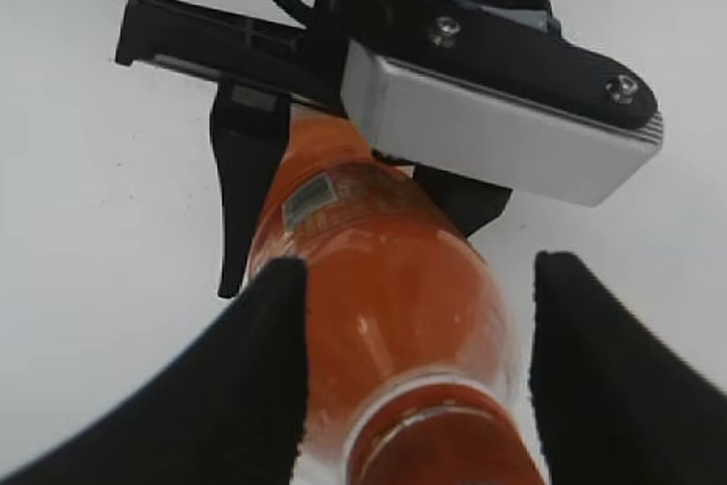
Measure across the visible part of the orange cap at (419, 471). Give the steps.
Actual span ≈ 2.6 cm
Endpoints: (350, 471), (537, 471)
Apparent span = 537 − 350 = 187 px
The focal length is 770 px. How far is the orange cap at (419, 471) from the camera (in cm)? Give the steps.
Depth = focal length × actual span / apparent span = 770 × 2.6 / 187 = 10.7 cm
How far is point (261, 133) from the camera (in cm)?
22.4
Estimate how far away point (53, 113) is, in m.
0.315
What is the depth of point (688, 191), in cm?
37.2
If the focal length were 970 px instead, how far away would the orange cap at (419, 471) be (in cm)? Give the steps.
Depth = focal length × actual span / apparent span = 970 × 2.6 / 187 = 13.5 cm
